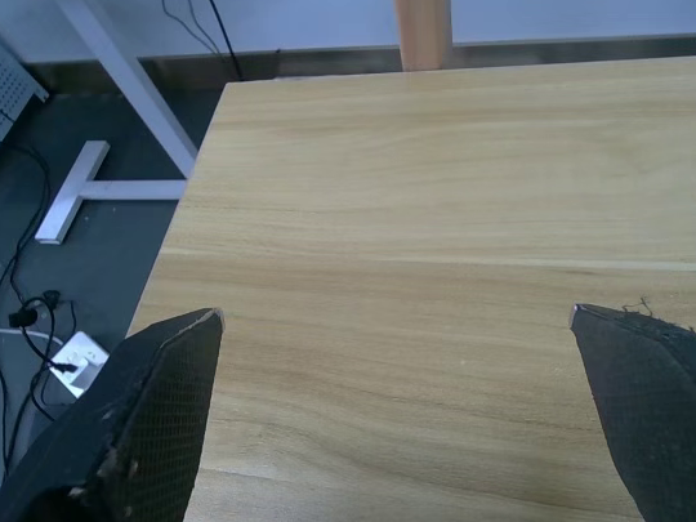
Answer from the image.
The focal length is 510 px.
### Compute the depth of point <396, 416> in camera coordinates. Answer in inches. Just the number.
6.2

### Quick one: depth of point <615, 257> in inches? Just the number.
6.7

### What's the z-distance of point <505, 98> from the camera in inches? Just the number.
8.8

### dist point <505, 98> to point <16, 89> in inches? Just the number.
58.5

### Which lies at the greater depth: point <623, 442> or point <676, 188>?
point <676, 188>

